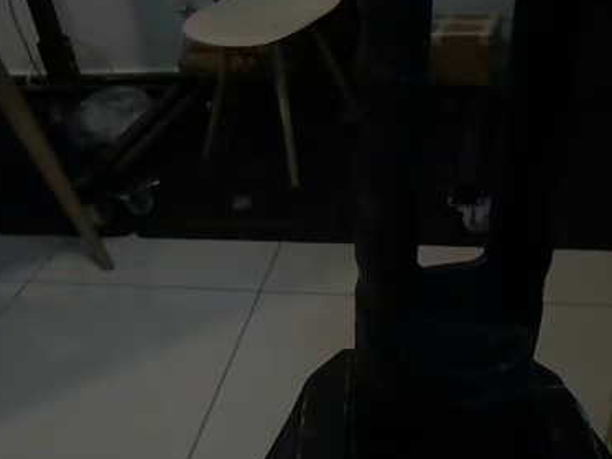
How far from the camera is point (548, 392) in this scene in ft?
0.276

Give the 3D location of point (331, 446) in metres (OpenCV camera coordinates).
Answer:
(0.003, 0.024, 0.071)

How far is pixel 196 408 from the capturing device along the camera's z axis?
1122mm

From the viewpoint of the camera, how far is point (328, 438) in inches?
2.84

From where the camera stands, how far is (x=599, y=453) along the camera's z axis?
73 millimetres

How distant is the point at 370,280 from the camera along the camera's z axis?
74 millimetres

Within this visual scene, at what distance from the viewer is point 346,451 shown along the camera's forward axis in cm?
7.0

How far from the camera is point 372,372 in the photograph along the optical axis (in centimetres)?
7.3

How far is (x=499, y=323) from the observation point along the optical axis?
71mm

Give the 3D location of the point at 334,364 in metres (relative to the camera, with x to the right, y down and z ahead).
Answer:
(0.004, 0.019, 0.092)

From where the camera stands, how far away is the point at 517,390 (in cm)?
7.3
